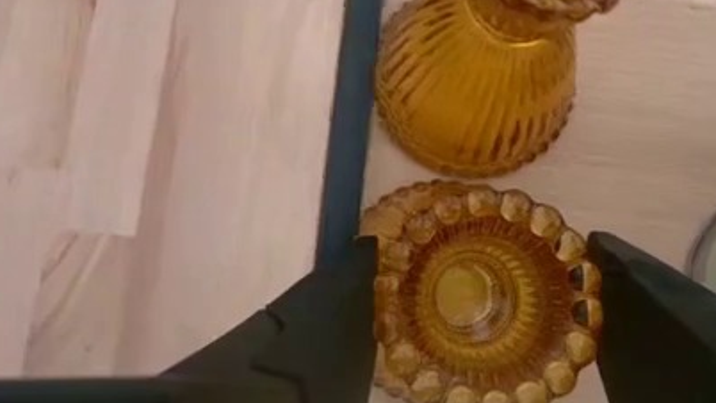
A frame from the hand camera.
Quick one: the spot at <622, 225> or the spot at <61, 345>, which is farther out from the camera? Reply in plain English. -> Comparing the spot at <622, 225> and the spot at <61, 345>, the more distant object is the spot at <61, 345>.
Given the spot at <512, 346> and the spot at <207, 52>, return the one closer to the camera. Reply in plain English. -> Of the spot at <207, 52> and the spot at <512, 346>, the one nearer the lens is the spot at <512, 346>.
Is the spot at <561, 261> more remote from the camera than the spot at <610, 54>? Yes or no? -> no
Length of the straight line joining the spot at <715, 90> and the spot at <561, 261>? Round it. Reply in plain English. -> The distance from the spot at <715, 90> to the spot at <561, 261> is 0.14m.
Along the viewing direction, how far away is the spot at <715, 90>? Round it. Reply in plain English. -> The distance between the lens and the spot at <715, 90> is 0.19m.
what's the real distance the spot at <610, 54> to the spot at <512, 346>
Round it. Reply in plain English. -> Taking depth into account, the spot at <610, 54> and the spot at <512, 346> are 0.14m apart.
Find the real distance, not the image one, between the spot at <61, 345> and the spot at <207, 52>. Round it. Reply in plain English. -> The segment joining the spot at <61, 345> and the spot at <207, 52> has a length of 0.18m.
